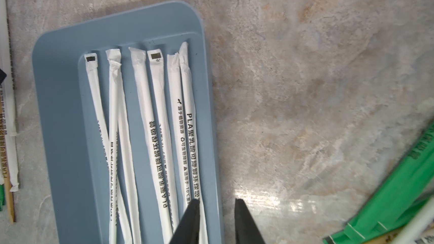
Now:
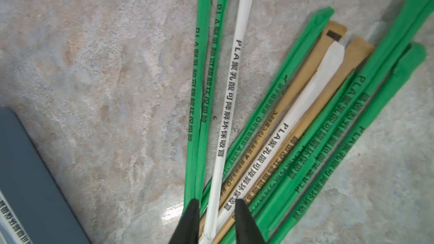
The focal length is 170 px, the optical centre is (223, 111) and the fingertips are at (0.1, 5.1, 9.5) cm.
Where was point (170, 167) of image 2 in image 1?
[361, 172]
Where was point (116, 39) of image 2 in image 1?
[376, 18]
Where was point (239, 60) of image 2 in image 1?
out of view
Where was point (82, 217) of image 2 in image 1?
[225, 174]
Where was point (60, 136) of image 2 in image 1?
[247, 87]
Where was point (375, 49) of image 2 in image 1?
out of view
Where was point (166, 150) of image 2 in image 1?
[366, 154]
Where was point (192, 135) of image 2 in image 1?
[421, 154]
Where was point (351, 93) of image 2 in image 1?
out of view
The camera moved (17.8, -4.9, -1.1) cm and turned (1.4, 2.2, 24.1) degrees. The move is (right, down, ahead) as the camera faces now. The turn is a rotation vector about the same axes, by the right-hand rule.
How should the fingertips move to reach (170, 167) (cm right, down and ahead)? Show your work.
Same point in image 1: (361, 172)
Lens distortion: small
With the camera's turn undone = (361, 172) rotated by (-1.4, -2.2, -24.1) degrees = (364, 116)
Disparity in x = 364 - 170 = 194 px
Pixels from centre = 364 - 223 = 141 px
Depth = (focal length * move right - pixels from centre * move ahead) / disparity = (170 * 17.8 - 141 * (-1.1)) / 194 = (3026 - (-155.1)) / 194 = 3181.1 / 194 = 16.4 cm
Right of the camera ≈ -5.1 cm
Down from the camera ≈ 5.0 cm
From the fingertips = (right, down, depth) - fingertips = (-5.1, 5.0, 16.4) - (0.1, 5.1, 9.5) = (-5.2, -0.1, 6.9) cm
Is that point where the fingertips would close? no
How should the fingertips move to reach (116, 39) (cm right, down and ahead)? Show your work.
Same point in image 1: (376, 18)
Lens distortion: small
With the camera's turn undone = (376, 18) rotated by (-1.4, -2.2, -24.1) degrees = (315, -25)
Disparity in x = 315 - 116 = 199 px
Pixels from centre = 315 - 223 = 92 px
Depth = (focal length * move right - pixels from centre * move ahead) / disparity = (170 * 17.8 - 92 * (-1.1)) / 199 = (3026 - (-101.2)) / 199 = 3127.2 / 199 = 15.7 cm
Right of the camera ≈ -9.9 cm
Down from the camera ≈ -6.2 cm
From the fingertips = (right, down, depth) - fingertips = (-9.9, -6.2, 15.7) - (0.1, 5.1, 9.5) = (-10.0, -11.3, 6.2) cm
Is that point where the fingertips would close? no
